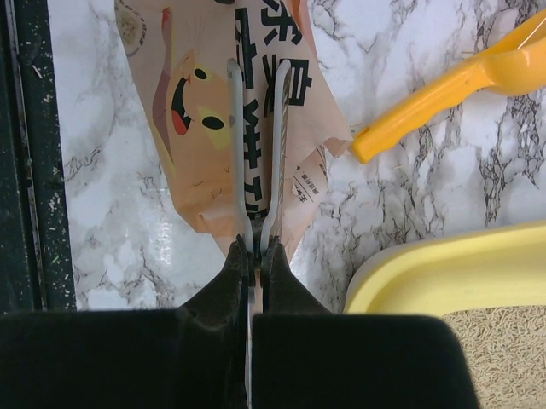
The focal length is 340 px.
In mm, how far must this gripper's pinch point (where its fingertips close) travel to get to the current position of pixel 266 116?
58

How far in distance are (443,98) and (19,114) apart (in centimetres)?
33.7

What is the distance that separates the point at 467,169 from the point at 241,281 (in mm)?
277

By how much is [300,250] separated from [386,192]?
92 millimetres

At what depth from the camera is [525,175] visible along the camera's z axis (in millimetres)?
305

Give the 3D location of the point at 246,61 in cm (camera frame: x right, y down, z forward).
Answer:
(-1.0, -5.1, 11.7)

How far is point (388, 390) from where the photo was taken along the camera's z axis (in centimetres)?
2.9

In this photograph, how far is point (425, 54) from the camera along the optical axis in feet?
0.91

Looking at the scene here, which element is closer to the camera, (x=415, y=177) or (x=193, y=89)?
(x=193, y=89)

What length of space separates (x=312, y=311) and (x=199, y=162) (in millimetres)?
141

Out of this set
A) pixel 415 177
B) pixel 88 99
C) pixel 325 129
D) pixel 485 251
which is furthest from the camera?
pixel 415 177

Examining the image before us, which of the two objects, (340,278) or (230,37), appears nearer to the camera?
(230,37)

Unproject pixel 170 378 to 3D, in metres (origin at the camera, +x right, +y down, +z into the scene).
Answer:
(-0.011, 0.018, 0.035)

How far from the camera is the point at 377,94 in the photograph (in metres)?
0.28

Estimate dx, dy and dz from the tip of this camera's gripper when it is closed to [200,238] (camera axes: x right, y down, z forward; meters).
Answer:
(-0.059, 0.008, 0.145)

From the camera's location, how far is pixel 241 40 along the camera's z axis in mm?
114

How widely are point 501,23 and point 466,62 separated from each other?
6.6 centimetres

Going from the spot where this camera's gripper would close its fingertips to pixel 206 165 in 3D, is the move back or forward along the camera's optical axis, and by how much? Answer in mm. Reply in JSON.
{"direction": "forward", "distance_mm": 48}

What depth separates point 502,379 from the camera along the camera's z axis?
1.059 feet

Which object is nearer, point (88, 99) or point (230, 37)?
point (230, 37)

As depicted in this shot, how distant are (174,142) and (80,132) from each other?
0.402 feet

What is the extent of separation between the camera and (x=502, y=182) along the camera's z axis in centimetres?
30.5

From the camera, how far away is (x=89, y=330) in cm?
3.3

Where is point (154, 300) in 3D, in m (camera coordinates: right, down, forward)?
(-0.109, 0.085, 0.302)

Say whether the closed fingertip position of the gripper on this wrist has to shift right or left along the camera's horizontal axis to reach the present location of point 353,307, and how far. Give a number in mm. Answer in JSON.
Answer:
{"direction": "right", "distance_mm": 59}

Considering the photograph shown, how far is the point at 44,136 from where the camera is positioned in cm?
27.5

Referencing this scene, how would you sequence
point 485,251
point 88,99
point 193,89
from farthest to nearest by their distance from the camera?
point 88,99 > point 485,251 > point 193,89
